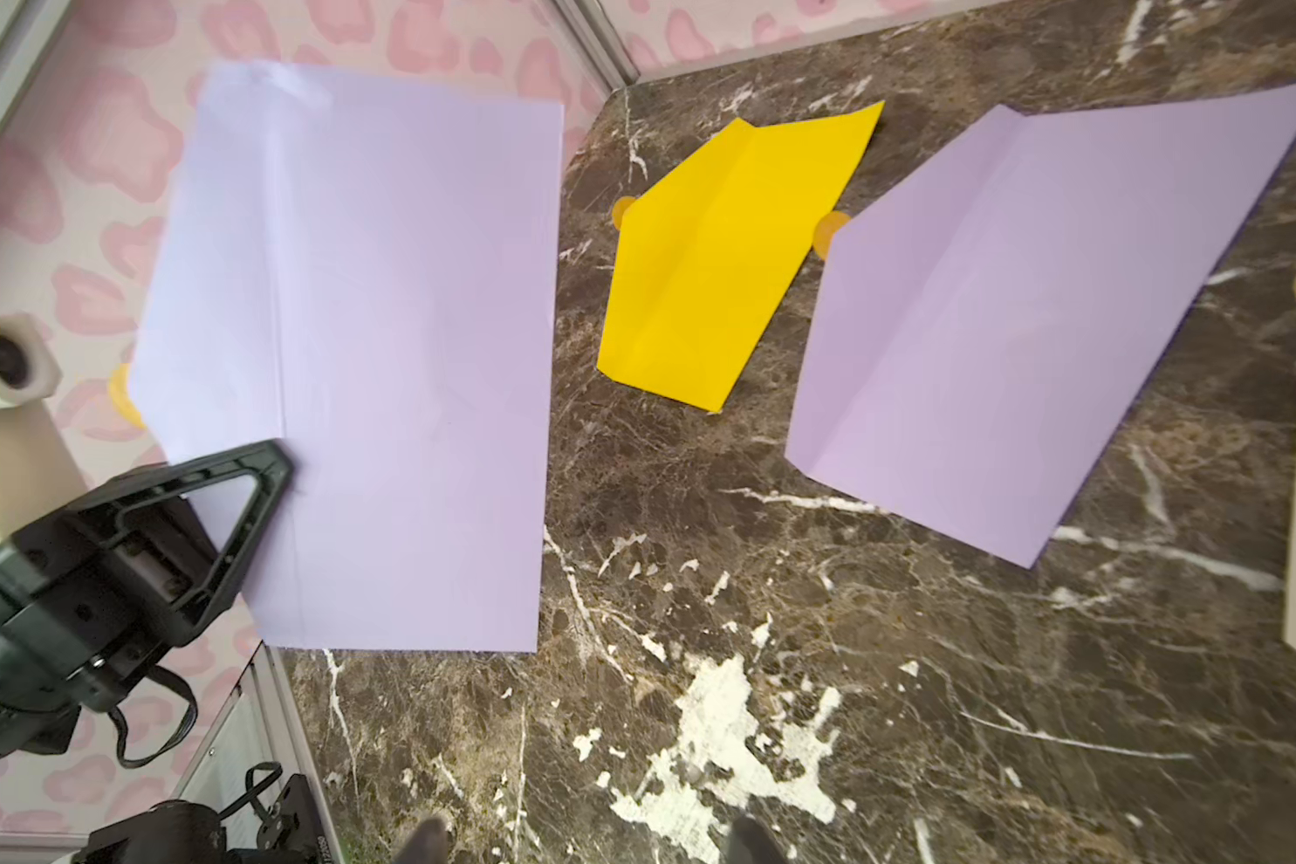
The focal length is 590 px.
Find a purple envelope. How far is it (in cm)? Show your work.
Position in the image: (1009, 289)
Opposite edges: (906, 179), (1168, 341)
Span in pixels = √((1168 - 906)² + (341 - 179)²) = 308 px
Real span ≈ 14.6 cm
Distance = focal length × real span / span in pixels = 590 × 14.6 / 308 = 28.0 cm
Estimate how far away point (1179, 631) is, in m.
0.212
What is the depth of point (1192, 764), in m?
0.198
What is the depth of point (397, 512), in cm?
23.9
